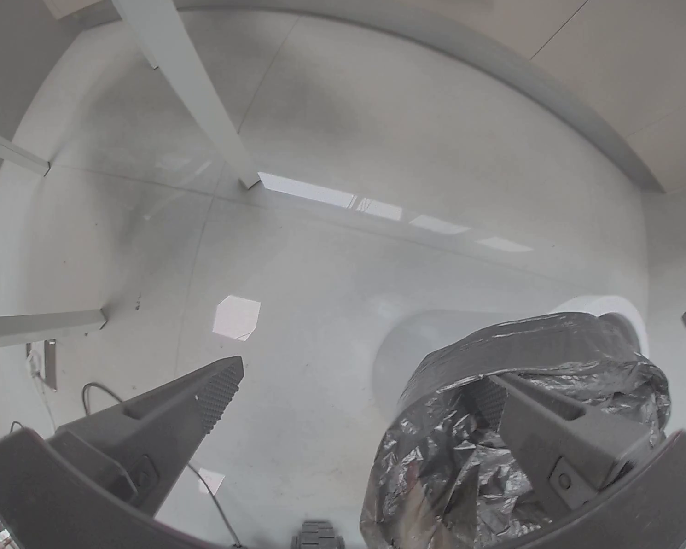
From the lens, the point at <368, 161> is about 13 in away.
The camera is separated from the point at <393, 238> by 13 in.
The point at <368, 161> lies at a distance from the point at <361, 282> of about 7 in.
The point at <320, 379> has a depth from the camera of 12 in.
